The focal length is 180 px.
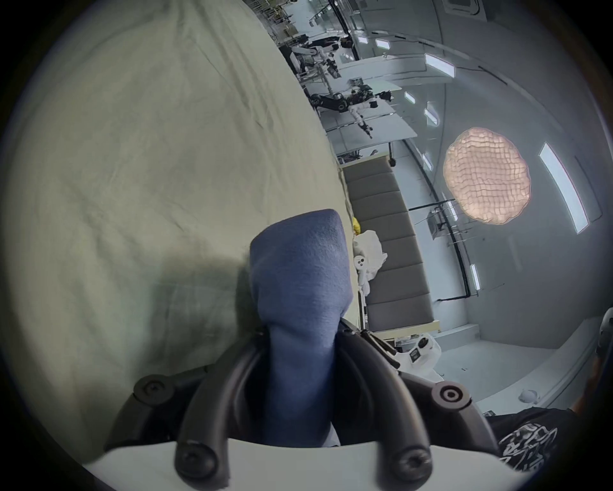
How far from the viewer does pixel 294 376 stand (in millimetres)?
67

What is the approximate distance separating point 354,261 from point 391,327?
0.415 m

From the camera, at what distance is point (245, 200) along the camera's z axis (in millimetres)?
148

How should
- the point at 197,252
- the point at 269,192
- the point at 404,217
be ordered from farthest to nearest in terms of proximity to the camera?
the point at 404,217 > the point at 269,192 > the point at 197,252

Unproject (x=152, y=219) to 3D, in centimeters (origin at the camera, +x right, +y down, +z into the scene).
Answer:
(-7.8, -1.4, 6.8)

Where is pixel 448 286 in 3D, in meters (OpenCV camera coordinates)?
(4.630, 1.304, 4.633)

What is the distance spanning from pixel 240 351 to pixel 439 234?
22.277 feet

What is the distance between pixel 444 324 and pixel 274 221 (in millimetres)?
6734

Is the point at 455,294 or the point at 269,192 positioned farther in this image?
the point at 455,294

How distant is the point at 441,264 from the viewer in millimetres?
4919

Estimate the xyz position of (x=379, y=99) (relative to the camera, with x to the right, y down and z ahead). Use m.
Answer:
(1.067, -2.145, 1.936)

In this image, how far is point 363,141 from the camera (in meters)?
2.529

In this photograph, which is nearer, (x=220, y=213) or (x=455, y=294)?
(x=220, y=213)

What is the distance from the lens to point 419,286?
80.8 centimetres

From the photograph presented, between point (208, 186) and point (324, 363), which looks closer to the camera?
point (324, 363)

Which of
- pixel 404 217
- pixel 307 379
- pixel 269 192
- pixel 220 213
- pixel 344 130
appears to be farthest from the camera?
pixel 344 130

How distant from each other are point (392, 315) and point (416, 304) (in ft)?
0.450

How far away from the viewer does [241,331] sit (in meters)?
0.112

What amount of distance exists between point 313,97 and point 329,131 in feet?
3.727

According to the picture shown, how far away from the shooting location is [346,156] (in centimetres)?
277.2

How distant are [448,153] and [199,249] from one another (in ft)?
5.911

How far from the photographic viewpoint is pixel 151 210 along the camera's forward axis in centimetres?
6.8

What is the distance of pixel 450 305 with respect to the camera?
4523mm
